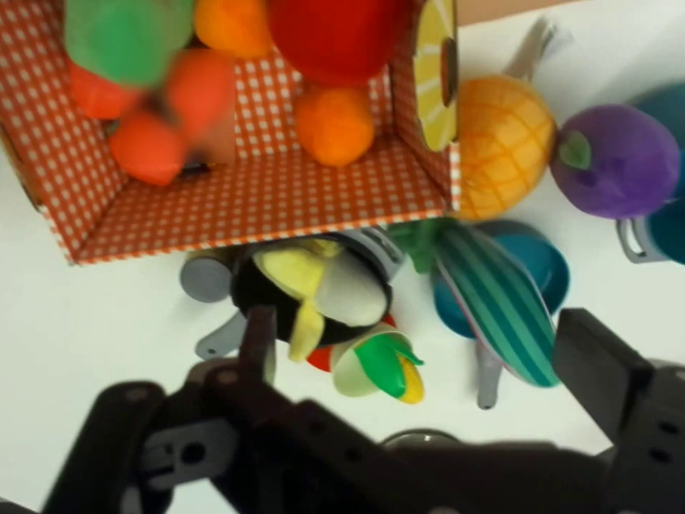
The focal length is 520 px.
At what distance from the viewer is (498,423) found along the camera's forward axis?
1.943 feet

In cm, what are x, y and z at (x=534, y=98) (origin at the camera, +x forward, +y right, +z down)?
(34.3, 12.2, -10.1)

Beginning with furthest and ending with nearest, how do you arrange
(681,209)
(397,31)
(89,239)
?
(681,209), (89,239), (397,31)

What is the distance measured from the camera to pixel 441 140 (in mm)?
303

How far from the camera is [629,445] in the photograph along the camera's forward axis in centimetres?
9.1

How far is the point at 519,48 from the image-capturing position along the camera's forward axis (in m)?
0.376

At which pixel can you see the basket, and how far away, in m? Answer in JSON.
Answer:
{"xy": [275, 204], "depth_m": 0.358}

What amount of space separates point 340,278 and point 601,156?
0.183 m

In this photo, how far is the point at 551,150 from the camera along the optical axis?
0.350 metres

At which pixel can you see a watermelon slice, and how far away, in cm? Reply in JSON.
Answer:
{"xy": [494, 308], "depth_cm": 33.6}

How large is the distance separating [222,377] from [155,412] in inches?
0.63

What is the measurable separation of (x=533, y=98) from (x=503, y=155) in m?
0.042

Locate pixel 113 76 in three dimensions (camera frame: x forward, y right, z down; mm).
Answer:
(289, -129, -102)

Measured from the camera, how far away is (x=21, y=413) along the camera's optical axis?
56.5 centimetres

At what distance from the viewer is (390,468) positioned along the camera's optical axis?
8.1 cm

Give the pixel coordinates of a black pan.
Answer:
[275,300]

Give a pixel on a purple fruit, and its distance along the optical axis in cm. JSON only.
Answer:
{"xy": [616, 160], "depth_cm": 32.0}

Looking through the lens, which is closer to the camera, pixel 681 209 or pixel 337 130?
pixel 337 130

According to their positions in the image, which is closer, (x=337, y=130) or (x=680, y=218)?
(x=337, y=130)

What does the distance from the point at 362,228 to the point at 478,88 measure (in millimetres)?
117

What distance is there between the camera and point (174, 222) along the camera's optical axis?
0.359 m
